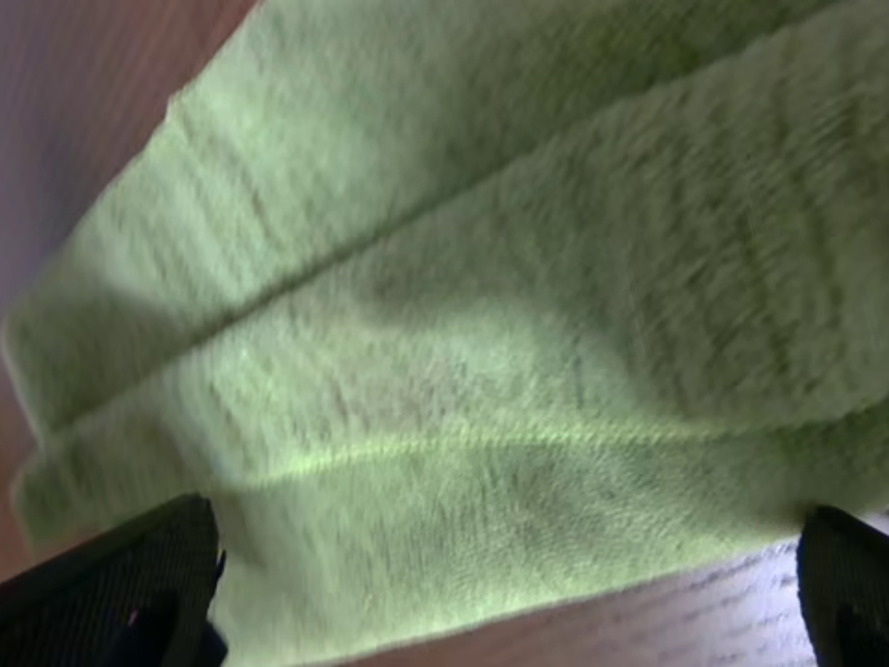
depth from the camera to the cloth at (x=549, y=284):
0.120 meters
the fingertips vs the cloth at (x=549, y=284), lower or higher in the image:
Lower
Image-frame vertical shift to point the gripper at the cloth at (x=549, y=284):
Up
